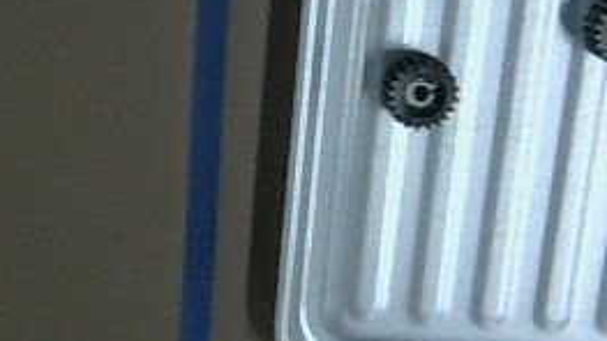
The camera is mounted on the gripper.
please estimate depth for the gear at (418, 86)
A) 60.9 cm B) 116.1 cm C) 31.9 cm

C)

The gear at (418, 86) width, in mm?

22 mm

